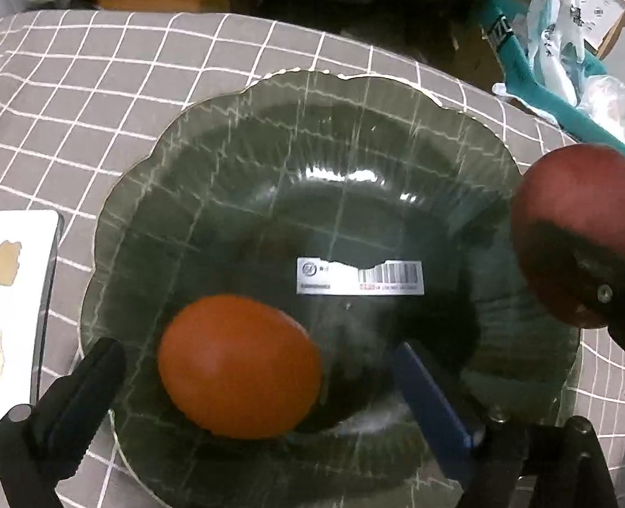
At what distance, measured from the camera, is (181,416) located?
14.0 centimetres

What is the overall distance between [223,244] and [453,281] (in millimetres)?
137

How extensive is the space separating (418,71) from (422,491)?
11.26 inches

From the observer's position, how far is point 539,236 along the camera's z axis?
97 mm

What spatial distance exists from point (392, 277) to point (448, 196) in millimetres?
61

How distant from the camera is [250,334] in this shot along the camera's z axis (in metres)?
0.117

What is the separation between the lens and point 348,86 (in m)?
0.192

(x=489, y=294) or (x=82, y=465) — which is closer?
(x=82, y=465)

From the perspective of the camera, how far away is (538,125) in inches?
9.59

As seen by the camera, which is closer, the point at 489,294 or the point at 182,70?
the point at 489,294

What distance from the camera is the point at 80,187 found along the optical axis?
180 mm

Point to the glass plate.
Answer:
(372,119)

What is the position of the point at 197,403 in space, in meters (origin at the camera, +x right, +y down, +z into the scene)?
(-0.039, 0.054, 0.109)

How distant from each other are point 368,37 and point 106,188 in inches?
26.89

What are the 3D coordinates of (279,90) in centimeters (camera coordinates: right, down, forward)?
(-1.8, -10.0, 19.2)

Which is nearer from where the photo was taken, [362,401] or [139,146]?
[362,401]

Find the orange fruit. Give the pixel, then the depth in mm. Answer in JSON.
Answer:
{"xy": [240, 365], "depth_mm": 111}

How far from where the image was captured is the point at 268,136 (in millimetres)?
211

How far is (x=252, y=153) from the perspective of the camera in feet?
0.681
